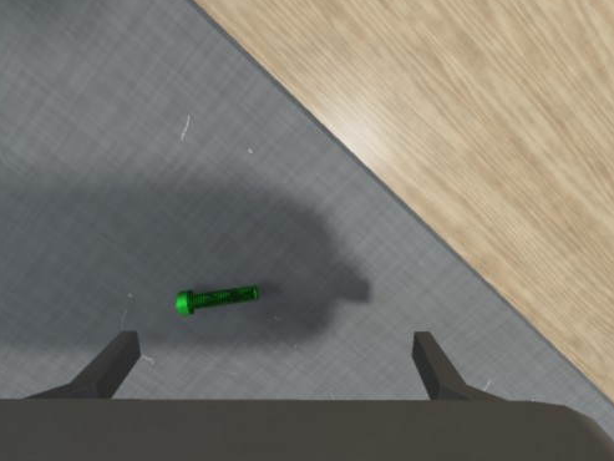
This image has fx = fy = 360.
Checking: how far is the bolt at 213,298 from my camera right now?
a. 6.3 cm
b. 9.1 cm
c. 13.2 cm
c
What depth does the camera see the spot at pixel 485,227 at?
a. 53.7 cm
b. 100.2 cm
b
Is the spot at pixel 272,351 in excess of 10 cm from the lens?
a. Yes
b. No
a
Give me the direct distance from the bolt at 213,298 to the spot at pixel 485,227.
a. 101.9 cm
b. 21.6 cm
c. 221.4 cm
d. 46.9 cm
a
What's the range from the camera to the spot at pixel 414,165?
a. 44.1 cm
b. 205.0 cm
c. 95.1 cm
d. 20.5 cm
c
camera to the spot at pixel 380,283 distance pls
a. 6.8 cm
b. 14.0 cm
b
